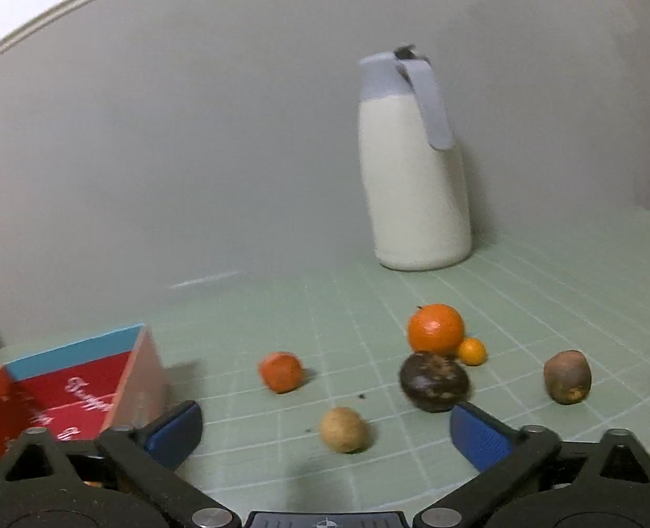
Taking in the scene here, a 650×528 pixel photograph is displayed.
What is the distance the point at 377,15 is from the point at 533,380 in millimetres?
535

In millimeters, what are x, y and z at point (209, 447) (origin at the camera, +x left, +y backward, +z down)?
(76, -226, 118)

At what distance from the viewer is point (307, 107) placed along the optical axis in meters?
0.532

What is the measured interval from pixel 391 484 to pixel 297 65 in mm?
532

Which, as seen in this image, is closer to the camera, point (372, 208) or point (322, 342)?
point (322, 342)

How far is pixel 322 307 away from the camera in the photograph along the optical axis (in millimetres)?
421

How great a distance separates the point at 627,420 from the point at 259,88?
562mm

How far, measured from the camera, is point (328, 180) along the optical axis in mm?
559

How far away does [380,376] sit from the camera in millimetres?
274

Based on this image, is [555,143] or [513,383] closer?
[513,383]

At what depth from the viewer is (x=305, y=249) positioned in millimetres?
580

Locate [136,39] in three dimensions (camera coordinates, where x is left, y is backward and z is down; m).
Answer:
(0.287, -0.481, -0.357)

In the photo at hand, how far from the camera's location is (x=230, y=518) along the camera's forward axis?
0.056 m

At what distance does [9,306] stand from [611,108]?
1194 mm

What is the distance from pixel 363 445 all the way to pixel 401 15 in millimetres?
580

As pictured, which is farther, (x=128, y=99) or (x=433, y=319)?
(x=128, y=99)

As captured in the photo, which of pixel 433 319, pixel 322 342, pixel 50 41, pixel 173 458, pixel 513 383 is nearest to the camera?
pixel 173 458

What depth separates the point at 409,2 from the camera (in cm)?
49.8

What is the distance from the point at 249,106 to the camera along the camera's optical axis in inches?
20.67

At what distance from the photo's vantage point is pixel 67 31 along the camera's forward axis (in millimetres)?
459

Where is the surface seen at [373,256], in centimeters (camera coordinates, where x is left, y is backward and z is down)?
(-7.0, -57.2, -1.2)

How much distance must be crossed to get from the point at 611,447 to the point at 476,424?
0.048 metres

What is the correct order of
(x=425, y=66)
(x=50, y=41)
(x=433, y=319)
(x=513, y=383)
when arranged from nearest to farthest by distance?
(x=513, y=383)
(x=433, y=319)
(x=425, y=66)
(x=50, y=41)
